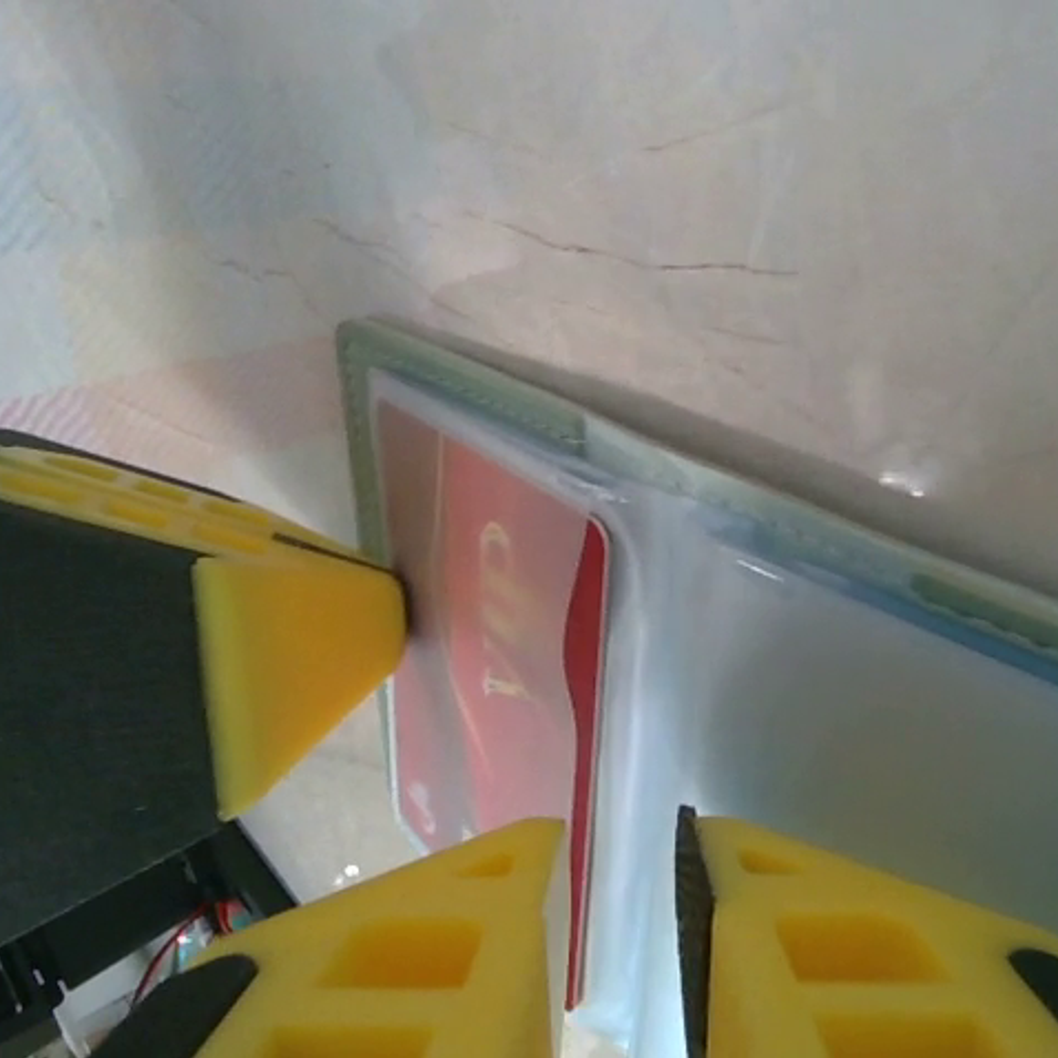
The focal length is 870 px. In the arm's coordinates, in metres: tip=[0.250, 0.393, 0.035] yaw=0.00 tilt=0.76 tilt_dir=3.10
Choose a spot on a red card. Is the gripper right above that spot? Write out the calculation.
Red card: at (494, 667)
Where the gripper would land: (717, 788)
Error right in the image ≈ -0.043 m
Error up in the image ≈ -0.002 m
Image right, in the arm's axes = (cos(yaw), sin(yaw)) = (cos(0.00), sin(0.00)) = (1.000, 0.000)
Image up, in the arm's axes = (-sin(yaw), cos(yaw)) = (0.000, 1.000)
Move = error right × image right + error up × image up = -0.043 × (1.000, 0.000) + (-0.002) × (0.000, 1.000) = (-0.043, -0.002) m
Target = tip + move = (0.250, 0.393) + (-0.043, -0.002) = (0.207, 0.391) m
Distance to move = √((-0.043)² + (-0.002)²) = 0.043 m
Lined up (within 0.02 m)? 0.043 ≥ 0.02, so no
